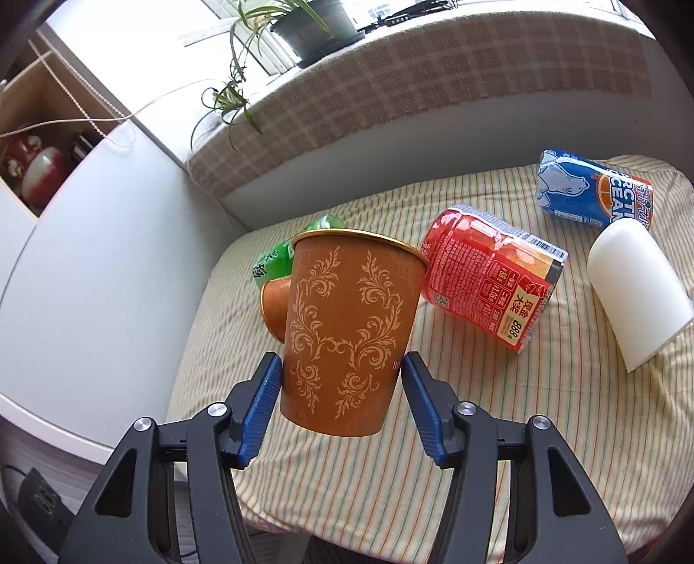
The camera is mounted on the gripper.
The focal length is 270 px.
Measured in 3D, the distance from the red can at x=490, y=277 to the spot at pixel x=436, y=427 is 0.106m.
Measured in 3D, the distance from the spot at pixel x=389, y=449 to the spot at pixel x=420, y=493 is 0.047m.
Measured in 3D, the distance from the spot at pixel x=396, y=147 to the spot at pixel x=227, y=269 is 0.377m.
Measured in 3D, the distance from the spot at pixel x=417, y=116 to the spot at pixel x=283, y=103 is 0.211m.
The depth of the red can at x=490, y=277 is 0.141m.
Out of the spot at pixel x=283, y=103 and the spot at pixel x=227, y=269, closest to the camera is the spot at pixel x=283, y=103.
